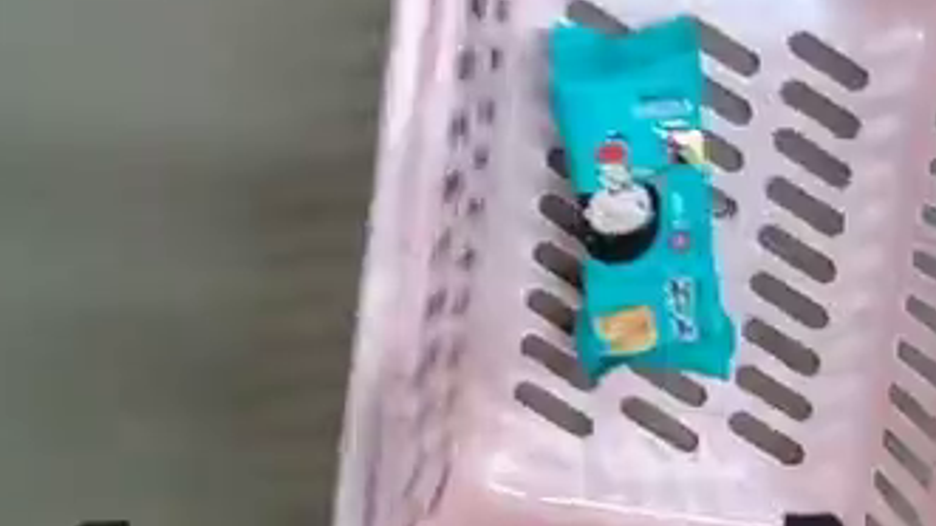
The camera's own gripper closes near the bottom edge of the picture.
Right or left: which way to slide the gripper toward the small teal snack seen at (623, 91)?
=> right
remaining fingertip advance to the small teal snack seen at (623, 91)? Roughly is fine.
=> 23 cm
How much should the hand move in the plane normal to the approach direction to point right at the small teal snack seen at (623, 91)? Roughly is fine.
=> 4 cm right / 5 cm up
